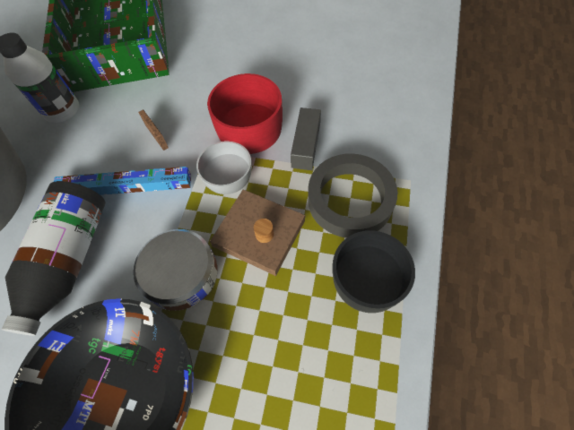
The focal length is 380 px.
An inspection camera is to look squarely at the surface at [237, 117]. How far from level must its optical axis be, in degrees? around 90 deg
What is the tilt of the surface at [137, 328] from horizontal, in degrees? around 36 deg
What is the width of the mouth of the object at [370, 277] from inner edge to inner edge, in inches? around 3 in
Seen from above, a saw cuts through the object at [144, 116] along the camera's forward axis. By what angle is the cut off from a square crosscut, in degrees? around 54 deg
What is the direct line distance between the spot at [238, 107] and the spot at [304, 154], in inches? around 6 in
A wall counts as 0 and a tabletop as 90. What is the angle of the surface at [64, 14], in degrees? around 0 deg
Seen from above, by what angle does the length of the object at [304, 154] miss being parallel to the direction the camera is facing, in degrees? around 14 deg
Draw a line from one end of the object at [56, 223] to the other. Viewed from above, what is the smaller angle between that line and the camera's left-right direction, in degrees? around 83 deg
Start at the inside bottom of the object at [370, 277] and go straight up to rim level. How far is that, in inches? around 1 in
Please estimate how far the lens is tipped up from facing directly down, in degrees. around 28 deg
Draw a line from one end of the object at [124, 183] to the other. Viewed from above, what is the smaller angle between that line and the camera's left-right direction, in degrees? around 4 deg
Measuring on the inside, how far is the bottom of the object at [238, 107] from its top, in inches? around 2 in
